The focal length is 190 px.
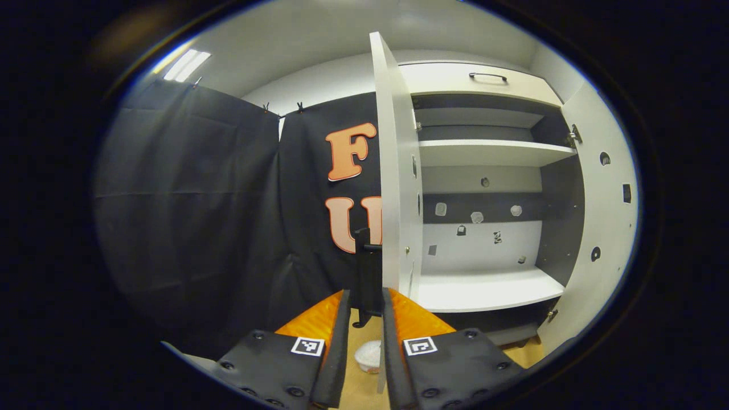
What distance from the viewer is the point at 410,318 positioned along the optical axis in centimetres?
8.3

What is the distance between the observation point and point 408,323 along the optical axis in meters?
0.08

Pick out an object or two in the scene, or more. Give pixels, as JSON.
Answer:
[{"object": "shoe cabinet", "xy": [484, 153]}]

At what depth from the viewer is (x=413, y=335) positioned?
0.07 m

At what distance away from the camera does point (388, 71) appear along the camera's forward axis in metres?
0.11

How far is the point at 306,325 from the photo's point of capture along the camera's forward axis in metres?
0.08
